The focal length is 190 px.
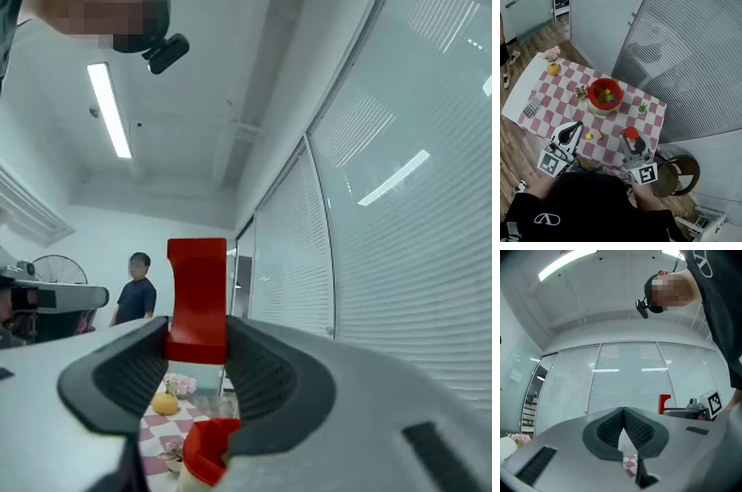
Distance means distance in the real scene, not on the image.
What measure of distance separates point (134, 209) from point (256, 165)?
82.46 inches

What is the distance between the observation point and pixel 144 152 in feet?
8.093

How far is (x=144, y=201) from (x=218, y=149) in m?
1.544

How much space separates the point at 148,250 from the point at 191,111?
2.088 metres

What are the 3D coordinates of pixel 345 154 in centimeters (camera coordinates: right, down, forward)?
(51.0, -43.2, 84.5)

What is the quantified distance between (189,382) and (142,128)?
2.911 m

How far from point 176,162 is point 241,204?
1.331 metres

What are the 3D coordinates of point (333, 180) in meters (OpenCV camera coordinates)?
(0.470, -0.328, 0.932)

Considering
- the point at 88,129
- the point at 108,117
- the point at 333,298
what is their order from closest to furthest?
the point at 333,298 → the point at 108,117 → the point at 88,129

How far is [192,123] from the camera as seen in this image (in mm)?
2052

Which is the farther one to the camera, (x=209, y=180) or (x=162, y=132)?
(x=209, y=180)

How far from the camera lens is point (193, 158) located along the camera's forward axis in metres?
2.736

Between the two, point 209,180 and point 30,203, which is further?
point 209,180

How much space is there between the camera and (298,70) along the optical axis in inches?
47.80

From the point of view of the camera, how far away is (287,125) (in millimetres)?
1465

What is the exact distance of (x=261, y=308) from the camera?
160.8 centimetres

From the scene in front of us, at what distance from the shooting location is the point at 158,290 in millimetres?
2381

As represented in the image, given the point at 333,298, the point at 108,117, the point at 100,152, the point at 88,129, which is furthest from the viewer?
the point at 100,152

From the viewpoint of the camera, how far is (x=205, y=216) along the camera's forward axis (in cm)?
301.2

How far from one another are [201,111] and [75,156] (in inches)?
95.88

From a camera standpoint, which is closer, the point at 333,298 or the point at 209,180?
the point at 333,298

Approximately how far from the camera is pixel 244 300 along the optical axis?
2.746 metres

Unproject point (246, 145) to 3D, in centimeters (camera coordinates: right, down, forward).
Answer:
(6.4, -148.1, 255.6)
